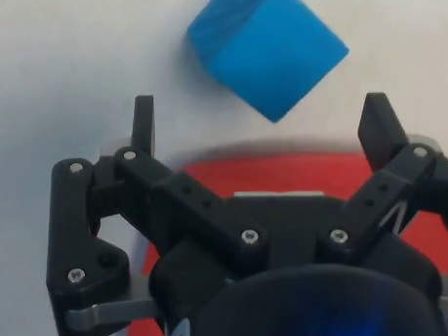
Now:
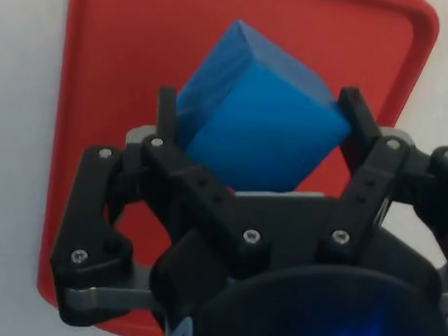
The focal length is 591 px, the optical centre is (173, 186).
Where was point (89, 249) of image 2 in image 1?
moved
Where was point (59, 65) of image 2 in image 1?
hidden
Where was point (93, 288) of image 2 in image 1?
moved
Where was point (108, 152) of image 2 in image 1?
moved
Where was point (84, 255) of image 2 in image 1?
moved
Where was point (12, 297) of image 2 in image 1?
out of view
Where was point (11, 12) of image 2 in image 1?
hidden
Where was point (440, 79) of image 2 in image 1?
out of view
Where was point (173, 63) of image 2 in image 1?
hidden
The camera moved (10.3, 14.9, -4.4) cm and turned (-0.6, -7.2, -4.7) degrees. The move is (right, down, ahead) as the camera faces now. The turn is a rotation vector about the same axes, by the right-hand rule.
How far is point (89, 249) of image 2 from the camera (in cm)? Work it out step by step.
Match in image 1: it moved, so can't triangulate
Depth ≈ 14.8 cm
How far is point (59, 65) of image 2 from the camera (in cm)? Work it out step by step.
Match in image 1: hidden, so can't triangulate
Depth ≈ 44.7 cm
